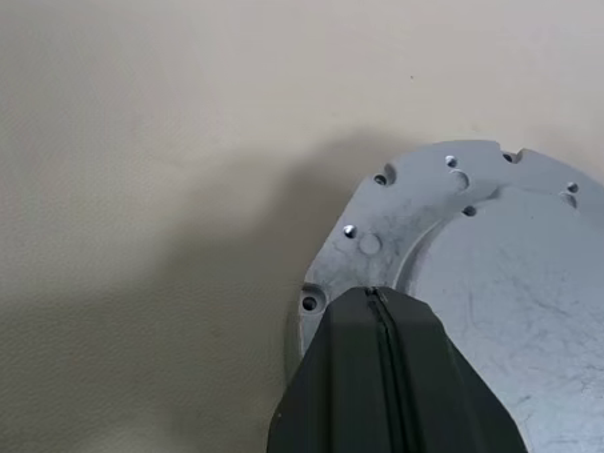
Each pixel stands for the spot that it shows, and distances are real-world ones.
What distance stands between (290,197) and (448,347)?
0.081 meters

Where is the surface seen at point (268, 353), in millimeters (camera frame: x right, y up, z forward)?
(-8, -31, 125)

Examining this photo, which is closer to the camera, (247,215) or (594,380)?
(594,380)

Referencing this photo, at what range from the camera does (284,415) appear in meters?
0.065

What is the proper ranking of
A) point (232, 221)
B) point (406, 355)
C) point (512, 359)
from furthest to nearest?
point (232, 221) > point (512, 359) > point (406, 355)

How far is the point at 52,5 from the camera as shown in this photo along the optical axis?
0.135 metres

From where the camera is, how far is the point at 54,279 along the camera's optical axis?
0.111m

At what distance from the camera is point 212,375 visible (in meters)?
0.118

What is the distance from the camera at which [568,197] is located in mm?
133

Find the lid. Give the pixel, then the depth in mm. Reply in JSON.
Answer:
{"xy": [527, 340], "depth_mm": 104}

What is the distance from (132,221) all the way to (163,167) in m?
0.017

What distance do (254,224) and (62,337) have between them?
0.052m

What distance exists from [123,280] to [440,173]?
0.078 metres

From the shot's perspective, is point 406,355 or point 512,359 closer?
point 406,355

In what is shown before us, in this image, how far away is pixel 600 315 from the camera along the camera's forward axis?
11.1 centimetres

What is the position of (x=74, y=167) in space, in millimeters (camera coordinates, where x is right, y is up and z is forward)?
(-52, 13, 122)

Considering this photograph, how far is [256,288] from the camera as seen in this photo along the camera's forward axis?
5.10 inches

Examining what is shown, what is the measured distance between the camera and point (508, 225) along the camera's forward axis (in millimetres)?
117
